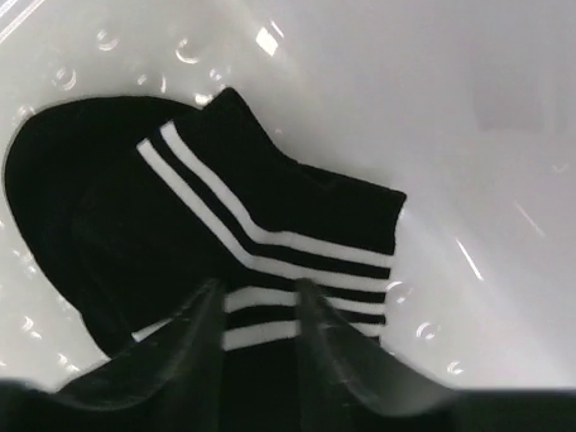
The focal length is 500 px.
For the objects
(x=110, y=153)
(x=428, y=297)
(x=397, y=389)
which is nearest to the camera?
(x=397, y=389)

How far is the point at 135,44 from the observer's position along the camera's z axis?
0.483 feet

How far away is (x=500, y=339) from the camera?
6.79 inches

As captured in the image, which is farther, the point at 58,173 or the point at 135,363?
the point at 58,173

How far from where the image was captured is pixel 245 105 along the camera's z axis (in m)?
0.15

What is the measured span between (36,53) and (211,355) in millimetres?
108

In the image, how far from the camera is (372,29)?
14.5 cm

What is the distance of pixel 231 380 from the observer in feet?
0.49

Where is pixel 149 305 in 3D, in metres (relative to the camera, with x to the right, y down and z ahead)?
(-0.042, 0.027, 0.150)

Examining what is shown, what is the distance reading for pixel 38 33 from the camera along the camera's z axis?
0.14m

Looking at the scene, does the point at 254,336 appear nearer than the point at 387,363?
No

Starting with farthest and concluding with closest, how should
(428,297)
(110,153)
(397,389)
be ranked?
(428,297)
(110,153)
(397,389)

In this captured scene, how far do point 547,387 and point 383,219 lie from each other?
8.9 cm

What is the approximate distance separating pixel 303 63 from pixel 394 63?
0.088 feet

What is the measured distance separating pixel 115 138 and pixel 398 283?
101mm

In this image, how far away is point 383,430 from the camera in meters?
0.04

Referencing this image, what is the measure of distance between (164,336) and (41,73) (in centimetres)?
10.0

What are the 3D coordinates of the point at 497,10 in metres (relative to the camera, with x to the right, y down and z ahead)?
(0.061, -0.060, 0.145)

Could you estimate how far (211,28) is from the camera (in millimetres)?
146

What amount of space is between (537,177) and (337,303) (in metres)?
0.07

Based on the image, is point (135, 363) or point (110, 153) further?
point (110, 153)

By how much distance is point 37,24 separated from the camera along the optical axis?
144 mm

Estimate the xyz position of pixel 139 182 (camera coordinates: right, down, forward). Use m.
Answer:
(-0.043, -0.010, 0.143)
